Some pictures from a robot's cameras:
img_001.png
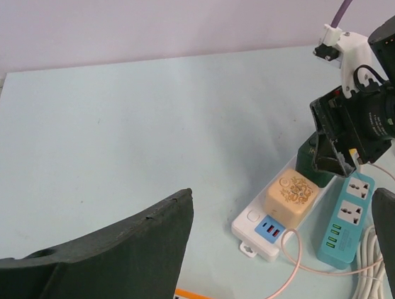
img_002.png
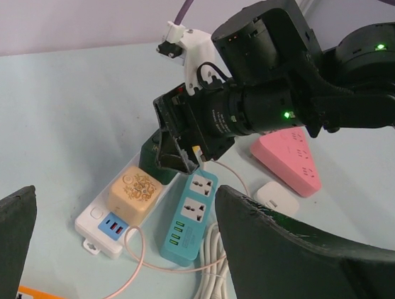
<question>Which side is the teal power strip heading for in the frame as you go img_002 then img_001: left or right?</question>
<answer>right</answer>
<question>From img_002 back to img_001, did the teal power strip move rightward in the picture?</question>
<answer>yes</answer>
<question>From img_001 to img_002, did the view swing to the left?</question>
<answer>no</answer>
